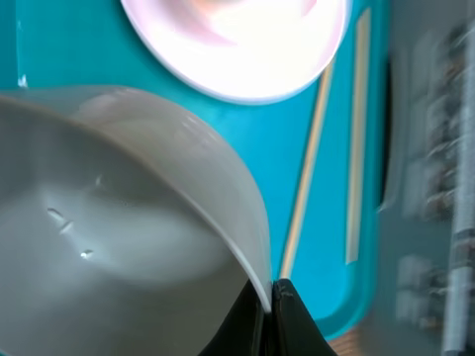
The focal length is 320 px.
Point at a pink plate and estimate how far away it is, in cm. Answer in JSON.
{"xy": [254, 73], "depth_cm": 25.6}
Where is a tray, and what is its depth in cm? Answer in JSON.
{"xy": [52, 44], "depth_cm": 21.2}
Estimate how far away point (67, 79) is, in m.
0.22
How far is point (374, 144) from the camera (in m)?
0.31
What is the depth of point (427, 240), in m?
0.27
